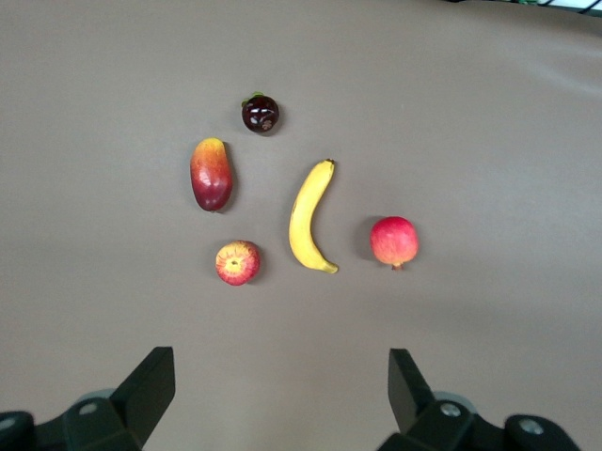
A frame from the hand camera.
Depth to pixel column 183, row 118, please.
Around 63.9 cm

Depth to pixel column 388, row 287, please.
Around 63.3 cm

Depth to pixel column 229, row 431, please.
Around 67.7 cm

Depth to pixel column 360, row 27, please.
Around 60.3 cm

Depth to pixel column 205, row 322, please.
Around 66.4 cm

